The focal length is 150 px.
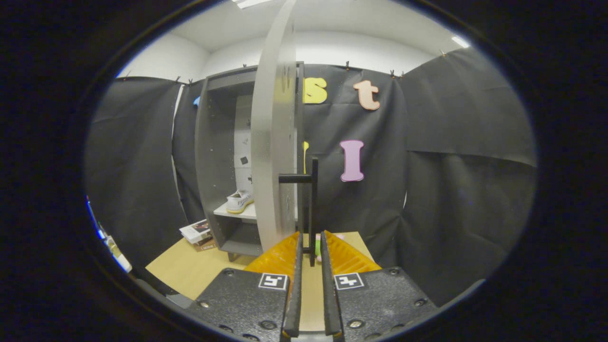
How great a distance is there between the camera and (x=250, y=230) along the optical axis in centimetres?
71.7

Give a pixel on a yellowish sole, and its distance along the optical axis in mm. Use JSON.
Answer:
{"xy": [235, 212], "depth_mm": 521}

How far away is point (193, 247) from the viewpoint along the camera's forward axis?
0.61m

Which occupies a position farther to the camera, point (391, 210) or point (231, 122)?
point (391, 210)

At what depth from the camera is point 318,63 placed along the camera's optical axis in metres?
0.92

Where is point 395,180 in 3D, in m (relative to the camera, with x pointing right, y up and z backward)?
(0.641, -0.062, -0.992)

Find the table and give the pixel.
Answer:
(190, 268)

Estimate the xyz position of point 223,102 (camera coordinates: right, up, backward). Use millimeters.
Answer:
(-403, 384, -568)

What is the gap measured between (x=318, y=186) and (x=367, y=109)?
2.389 feet

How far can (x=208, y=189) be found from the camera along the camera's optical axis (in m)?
0.52

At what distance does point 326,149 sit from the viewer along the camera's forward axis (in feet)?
3.34

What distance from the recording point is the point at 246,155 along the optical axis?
2.402 ft

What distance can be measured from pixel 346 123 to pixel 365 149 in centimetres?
24.6

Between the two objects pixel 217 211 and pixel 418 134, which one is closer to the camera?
pixel 217 211

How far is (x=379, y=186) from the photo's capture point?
3.370 ft

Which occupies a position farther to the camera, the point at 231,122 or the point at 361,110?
the point at 361,110

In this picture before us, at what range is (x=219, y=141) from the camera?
59.0cm

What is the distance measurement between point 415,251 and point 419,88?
134.1cm

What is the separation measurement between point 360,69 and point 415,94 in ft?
1.61

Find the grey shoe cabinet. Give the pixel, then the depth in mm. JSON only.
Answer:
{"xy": [209, 142], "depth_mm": 515}
